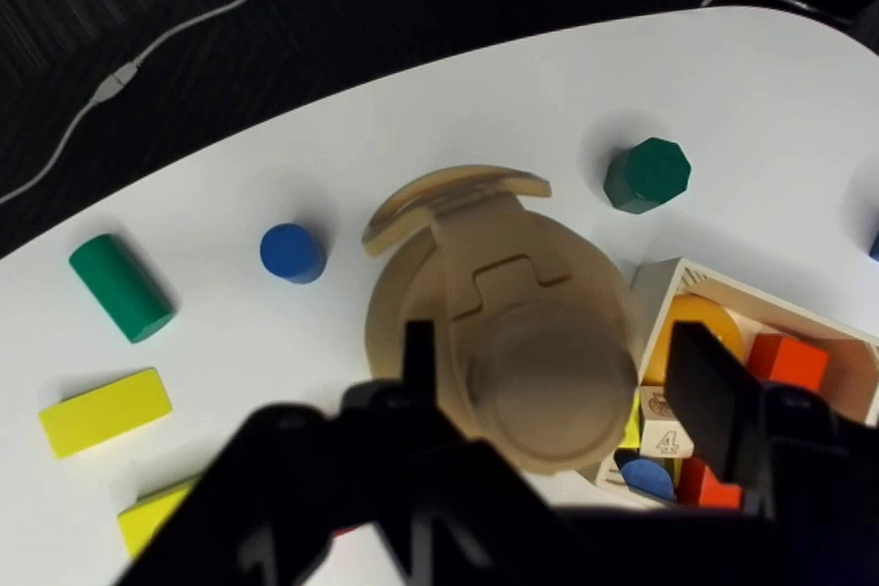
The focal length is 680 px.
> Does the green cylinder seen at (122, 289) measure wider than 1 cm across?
yes
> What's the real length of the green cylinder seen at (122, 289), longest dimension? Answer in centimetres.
It's about 6.5 cm long.
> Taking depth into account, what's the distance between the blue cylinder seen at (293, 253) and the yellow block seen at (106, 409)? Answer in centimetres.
I get 15.5 cm.
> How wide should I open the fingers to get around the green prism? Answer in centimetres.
roughly 5.1 cm
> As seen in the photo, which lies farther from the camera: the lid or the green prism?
That's the green prism.
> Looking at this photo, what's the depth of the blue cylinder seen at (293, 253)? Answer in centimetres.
Close to 35.8 cm.
